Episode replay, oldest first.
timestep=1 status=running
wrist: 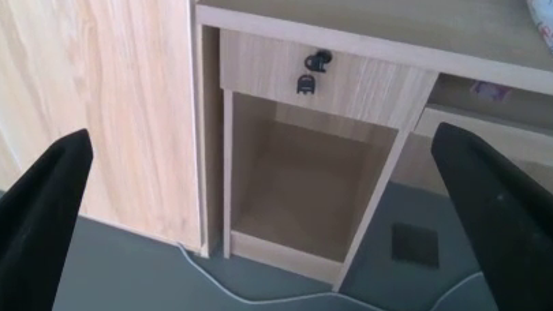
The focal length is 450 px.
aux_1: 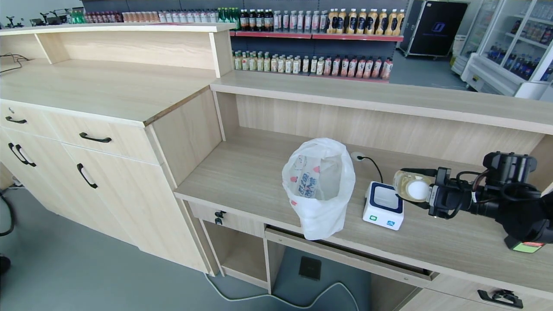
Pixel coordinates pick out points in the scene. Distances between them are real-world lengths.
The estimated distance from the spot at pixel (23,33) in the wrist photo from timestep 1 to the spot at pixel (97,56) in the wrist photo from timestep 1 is 4.8 inches.
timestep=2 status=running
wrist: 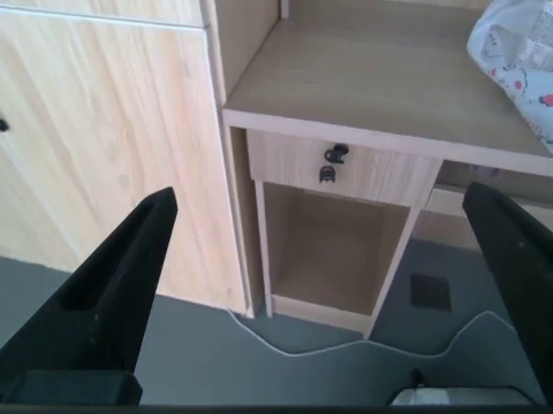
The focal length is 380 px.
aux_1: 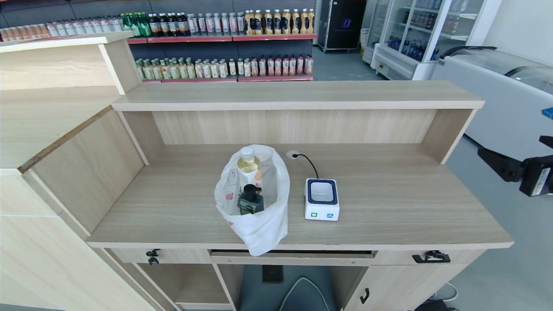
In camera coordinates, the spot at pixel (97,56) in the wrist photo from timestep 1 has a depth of 25.3 inches.
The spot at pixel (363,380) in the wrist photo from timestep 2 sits 36.5 inches from the camera.
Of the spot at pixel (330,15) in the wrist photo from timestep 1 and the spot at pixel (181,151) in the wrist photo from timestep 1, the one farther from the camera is the spot at pixel (181,151) in the wrist photo from timestep 1.
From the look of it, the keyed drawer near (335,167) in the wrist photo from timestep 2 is 22.2 inches from the camera.
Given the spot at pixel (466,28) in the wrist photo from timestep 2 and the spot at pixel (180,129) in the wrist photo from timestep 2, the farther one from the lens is the spot at pixel (466,28) in the wrist photo from timestep 2.
